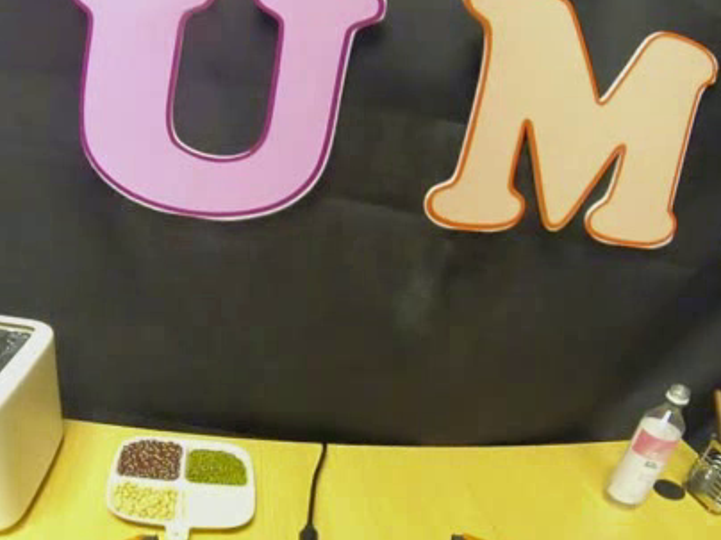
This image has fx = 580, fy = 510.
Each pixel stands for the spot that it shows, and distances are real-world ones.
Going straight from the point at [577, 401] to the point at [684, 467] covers 26.6 cm.
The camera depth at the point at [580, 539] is 59.2 cm.
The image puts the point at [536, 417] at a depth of 76.7 cm.
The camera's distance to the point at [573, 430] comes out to 79.5 cm.
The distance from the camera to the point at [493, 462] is 73.9 cm.
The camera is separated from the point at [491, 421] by 75.2 cm.
